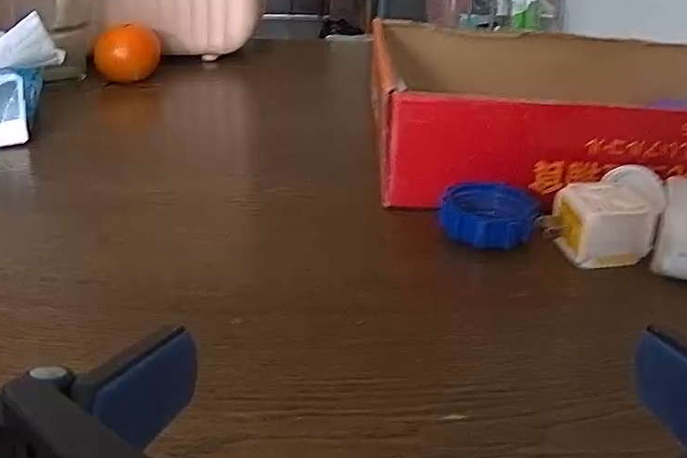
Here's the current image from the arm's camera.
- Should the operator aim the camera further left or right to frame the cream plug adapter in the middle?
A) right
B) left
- A)
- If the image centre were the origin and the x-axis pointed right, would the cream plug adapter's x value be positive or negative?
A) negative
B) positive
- B)
